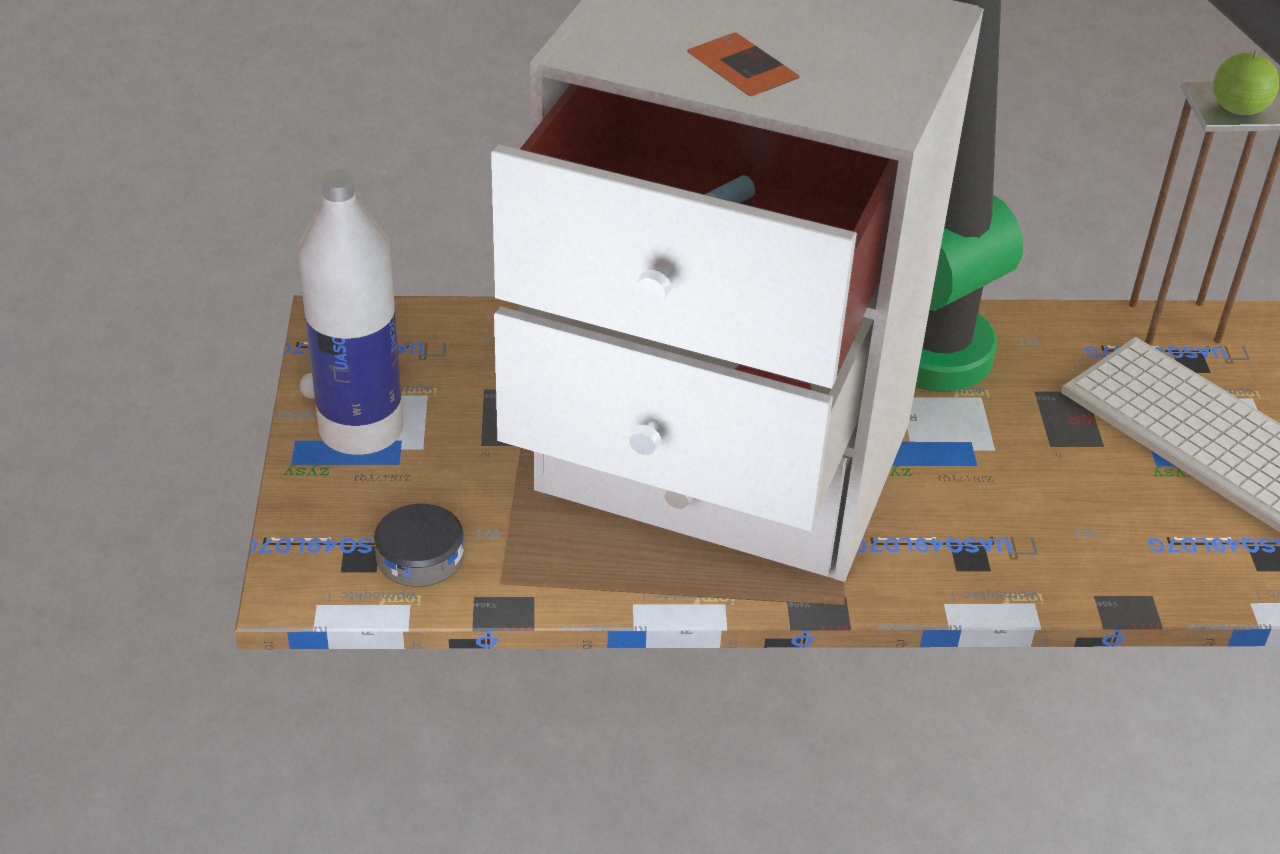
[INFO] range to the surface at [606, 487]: 5.8 ft.
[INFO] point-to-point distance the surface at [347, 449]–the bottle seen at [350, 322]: 0.6 ft.
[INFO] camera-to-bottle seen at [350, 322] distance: 5.7 ft.
